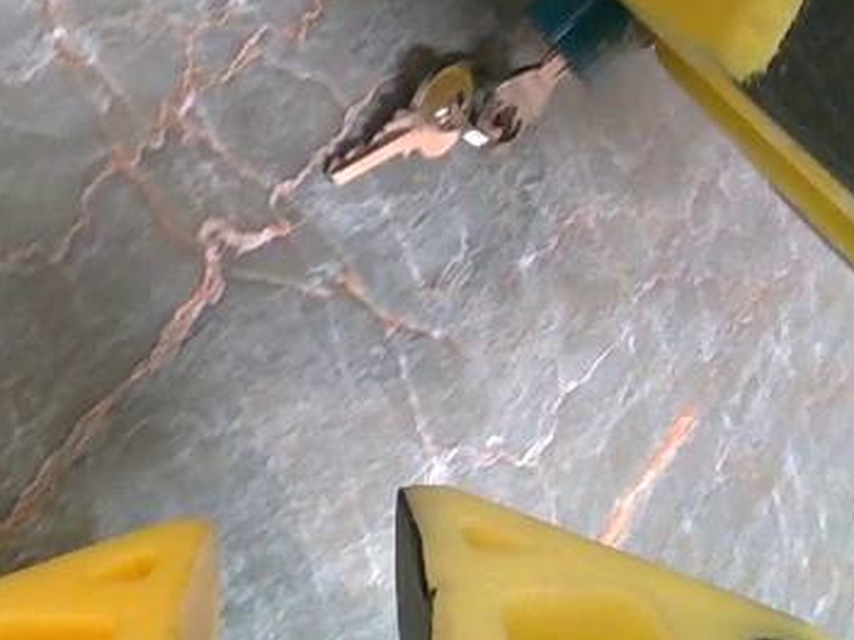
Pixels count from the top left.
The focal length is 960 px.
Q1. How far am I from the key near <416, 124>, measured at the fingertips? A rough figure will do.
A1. About 6 centimetres straight-line.

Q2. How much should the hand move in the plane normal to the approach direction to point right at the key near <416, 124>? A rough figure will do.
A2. It's 2 centimetres right and 2 centimetres up in the gripper's frame.

